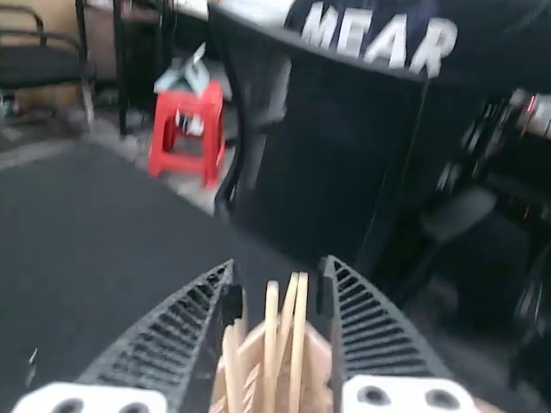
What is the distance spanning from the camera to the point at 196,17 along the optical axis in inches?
54.44

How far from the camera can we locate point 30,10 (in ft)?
4.364

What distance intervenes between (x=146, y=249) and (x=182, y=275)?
0.179 ft

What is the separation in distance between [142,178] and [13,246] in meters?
0.171

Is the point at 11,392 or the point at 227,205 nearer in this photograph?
the point at 11,392

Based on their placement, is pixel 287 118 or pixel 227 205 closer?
pixel 287 118

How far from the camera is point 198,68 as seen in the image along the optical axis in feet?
4.137

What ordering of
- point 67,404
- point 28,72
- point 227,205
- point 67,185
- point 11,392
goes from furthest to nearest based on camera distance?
1. point 28,72
2. point 227,205
3. point 67,185
4. point 11,392
5. point 67,404

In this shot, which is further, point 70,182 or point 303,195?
point 303,195

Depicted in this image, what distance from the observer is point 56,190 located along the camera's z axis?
49.5 centimetres

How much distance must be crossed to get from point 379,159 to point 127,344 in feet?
1.890

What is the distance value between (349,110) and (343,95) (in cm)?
2.5

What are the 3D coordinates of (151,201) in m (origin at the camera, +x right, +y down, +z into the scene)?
(-0.154, -0.006, 0.501)

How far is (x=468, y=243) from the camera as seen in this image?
3.481 ft

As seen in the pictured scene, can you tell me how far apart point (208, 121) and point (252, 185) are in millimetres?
471

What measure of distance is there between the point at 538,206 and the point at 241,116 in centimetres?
81.6

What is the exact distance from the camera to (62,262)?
0.410m

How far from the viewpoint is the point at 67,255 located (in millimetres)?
417

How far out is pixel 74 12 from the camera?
1404 mm

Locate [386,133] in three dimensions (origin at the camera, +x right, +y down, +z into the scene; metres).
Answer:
(0.162, -0.107, 0.591)

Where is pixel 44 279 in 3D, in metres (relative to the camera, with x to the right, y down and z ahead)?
(-0.223, 0.071, 0.391)

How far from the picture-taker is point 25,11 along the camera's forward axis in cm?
132.0

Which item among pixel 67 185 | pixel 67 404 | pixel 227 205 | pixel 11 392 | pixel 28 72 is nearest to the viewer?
pixel 67 404
